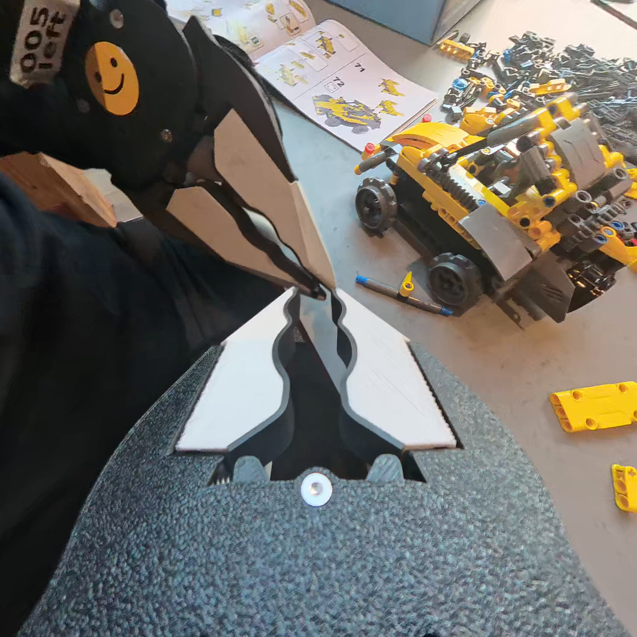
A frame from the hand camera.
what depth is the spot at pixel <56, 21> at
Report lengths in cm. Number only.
10.2

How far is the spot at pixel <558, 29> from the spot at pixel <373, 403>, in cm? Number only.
57.1

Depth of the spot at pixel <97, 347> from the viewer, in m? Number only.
0.173

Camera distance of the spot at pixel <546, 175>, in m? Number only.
0.134

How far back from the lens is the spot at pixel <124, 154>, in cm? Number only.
13.5

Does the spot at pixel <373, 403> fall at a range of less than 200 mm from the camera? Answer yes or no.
yes

